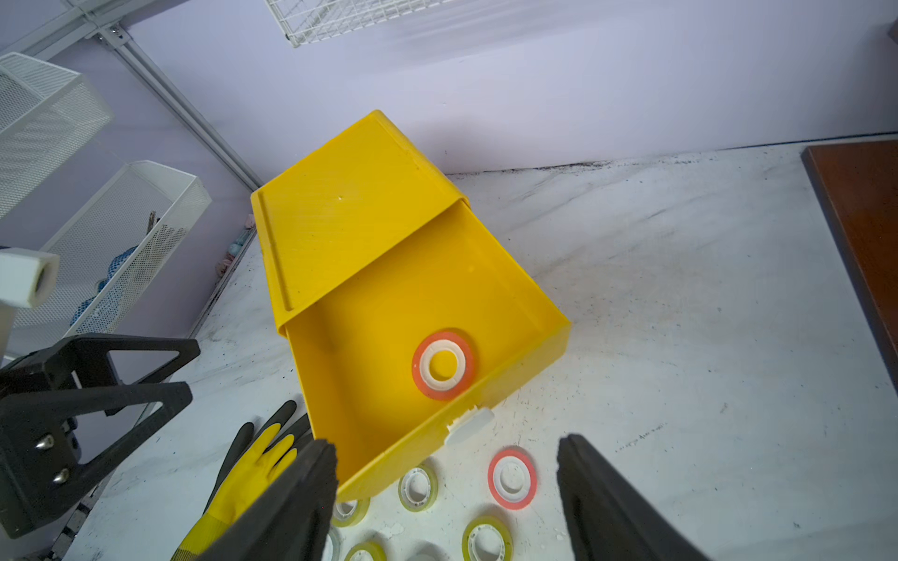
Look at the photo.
Estimate the left/right move needed to align the gripper with the yellow plastic drawer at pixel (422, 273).
Answer: left: 24 millimetres
Tell me the distance from the viewpoint to the yellow plastic drawer.
Answer: 324 millimetres
